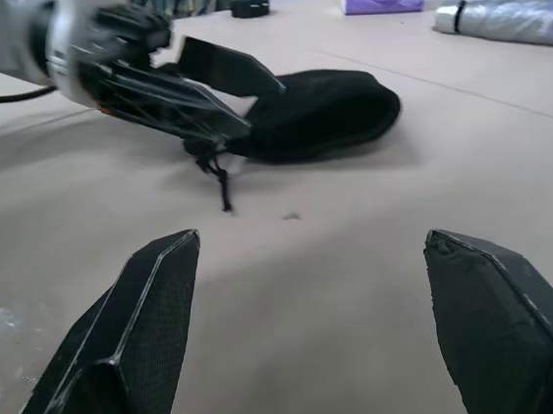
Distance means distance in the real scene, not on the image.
Distance (pixel (x=0, y=335), pixel (x=36, y=339)) ... 0.015 m
camera range to pixel (x=159, y=28) ... 0.210 m
pixel (x=163, y=335) depth estimate ... 0.072 m
